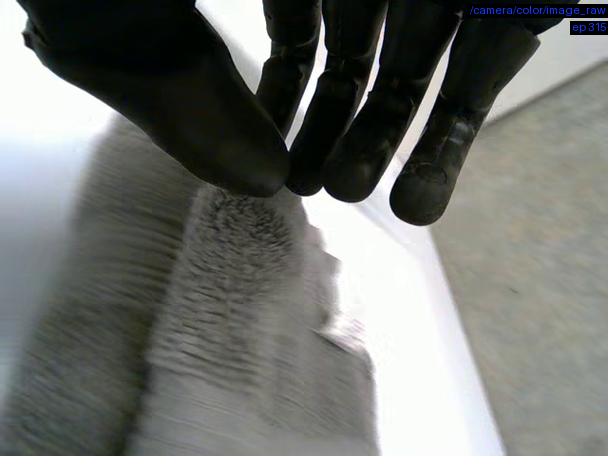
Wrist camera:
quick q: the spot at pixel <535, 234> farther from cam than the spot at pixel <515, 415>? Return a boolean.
True
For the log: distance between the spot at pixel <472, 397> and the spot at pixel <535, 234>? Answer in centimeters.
Somewhere around 30.6 cm.
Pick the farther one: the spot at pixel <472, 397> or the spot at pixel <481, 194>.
the spot at pixel <481, 194>
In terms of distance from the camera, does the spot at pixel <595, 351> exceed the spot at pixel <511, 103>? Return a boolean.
False
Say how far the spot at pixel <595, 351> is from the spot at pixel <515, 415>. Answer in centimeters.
Approximately 14.7 cm.
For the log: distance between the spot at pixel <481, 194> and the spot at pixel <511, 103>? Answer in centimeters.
Around 20.1 cm.
